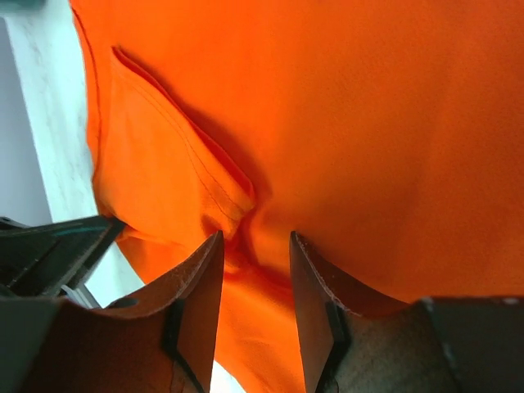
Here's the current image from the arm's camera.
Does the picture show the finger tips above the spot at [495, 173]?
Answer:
No.
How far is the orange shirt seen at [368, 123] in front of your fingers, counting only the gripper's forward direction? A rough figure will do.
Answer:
Approx. 10 mm.
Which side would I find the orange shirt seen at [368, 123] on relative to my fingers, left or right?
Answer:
Right.
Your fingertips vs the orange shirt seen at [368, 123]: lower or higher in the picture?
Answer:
Lower.
